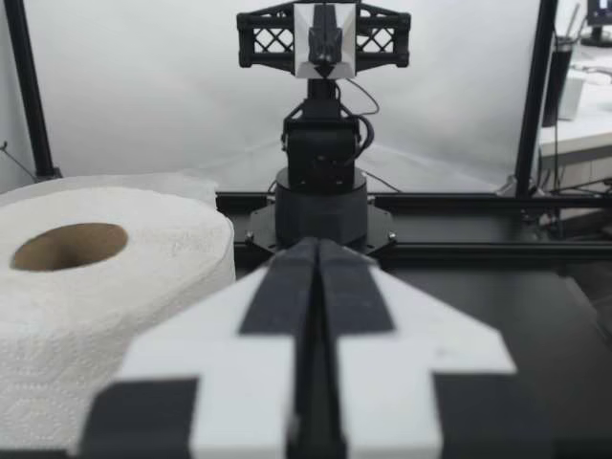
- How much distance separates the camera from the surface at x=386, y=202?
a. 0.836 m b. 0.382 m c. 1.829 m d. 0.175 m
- a
